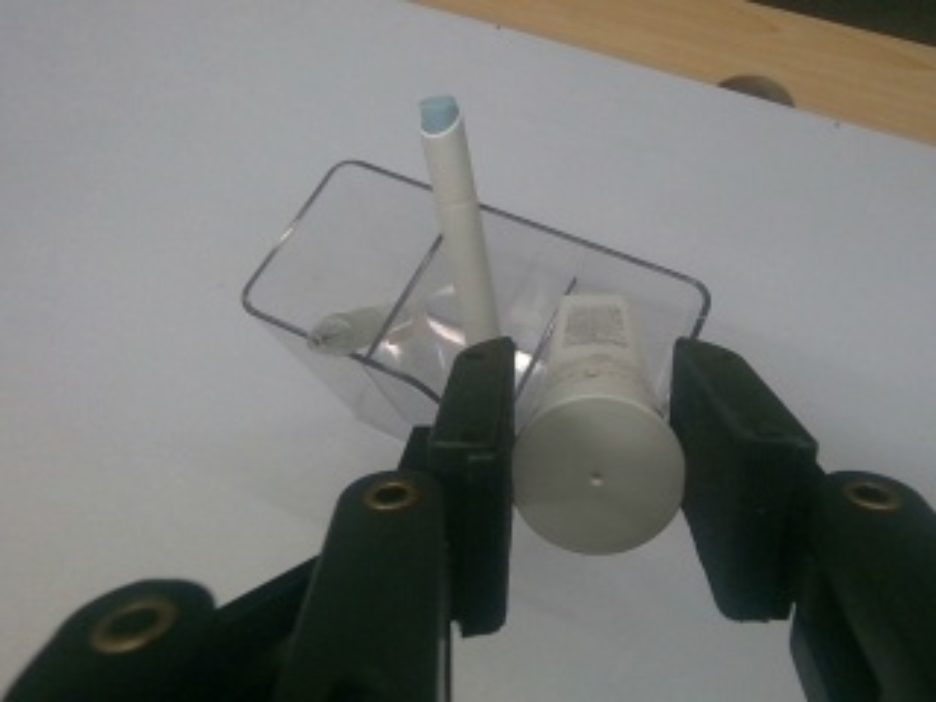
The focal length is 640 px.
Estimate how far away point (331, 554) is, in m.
0.061
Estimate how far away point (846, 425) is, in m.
0.265
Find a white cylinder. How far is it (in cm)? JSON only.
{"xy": [598, 448], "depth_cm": 8.7}
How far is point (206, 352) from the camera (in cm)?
29.7
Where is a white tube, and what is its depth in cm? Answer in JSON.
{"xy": [446, 150], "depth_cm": 17.5}
